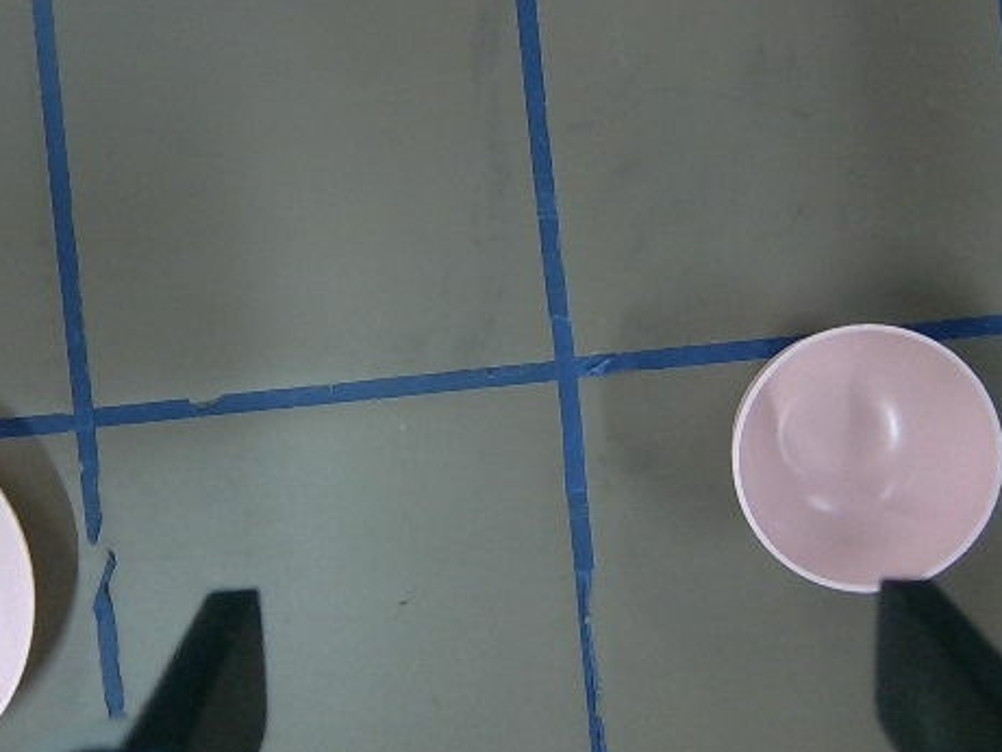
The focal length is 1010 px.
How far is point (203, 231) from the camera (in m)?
0.50
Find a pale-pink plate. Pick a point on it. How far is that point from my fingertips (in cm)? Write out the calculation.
Where the fingertips would meet: pixel (564, 608), depth ≈ 16.0 cm
Pale-pink plate: pixel (868, 431), depth ≈ 49.5 cm
Ahead = object depth - fingertip depth = 49.5 - 16.0 = 33.5 cm
Right of the fingertips ≈ 17.4 cm
Down from the fingertips ≈ 3.4 cm
Straight-line distance = √(ahead² + right² + down²) = √(33.5² + 17.4² + 3.4²) = 37.9 cm
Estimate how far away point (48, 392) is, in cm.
50.5
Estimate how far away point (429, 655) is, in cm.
50.1
